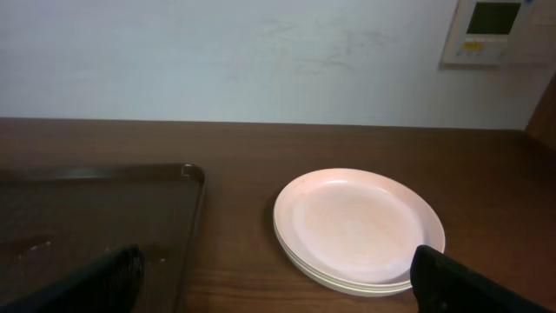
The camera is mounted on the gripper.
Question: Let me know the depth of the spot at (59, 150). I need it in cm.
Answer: Around 49.1 centimetres.

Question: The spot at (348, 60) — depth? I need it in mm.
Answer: Estimated at 556 millimetres.

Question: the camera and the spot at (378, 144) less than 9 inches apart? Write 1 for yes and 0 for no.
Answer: 0

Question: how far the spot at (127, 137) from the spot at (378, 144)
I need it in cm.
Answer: It comes to 48.6 centimetres.

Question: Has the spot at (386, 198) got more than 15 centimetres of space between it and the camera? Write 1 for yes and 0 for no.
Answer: 1

